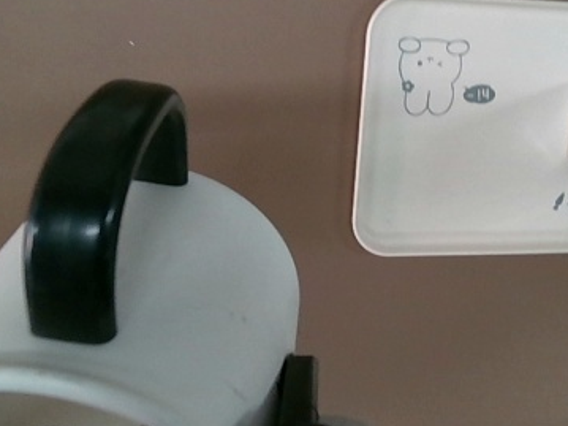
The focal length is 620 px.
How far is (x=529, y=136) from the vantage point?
516 mm

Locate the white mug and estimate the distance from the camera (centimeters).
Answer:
(102,358), 11.8 centimeters

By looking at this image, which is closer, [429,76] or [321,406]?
[429,76]

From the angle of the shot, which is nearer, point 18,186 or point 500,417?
point 18,186

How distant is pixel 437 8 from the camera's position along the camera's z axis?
46.6 cm

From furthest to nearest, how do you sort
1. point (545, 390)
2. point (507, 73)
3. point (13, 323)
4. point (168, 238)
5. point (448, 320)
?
point (545, 390)
point (448, 320)
point (507, 73)
point (168, 238)
point (13, 323)

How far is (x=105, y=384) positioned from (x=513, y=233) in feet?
1.62

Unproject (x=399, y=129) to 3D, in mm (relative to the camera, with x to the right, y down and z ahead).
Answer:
(95, -69, 497)

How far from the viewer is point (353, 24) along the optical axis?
46.5cm

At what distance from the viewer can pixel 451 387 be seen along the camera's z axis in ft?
1.96

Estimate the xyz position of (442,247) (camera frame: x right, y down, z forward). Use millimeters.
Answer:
(140, 30, 539)

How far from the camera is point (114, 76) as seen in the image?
17.99 inches

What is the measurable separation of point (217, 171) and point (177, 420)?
1.262 feet

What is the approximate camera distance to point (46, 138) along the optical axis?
46.7 centimetres

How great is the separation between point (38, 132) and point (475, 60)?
347mm

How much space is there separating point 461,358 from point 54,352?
1.733ft

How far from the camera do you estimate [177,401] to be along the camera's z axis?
118mm

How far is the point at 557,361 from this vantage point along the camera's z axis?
60.5 cm
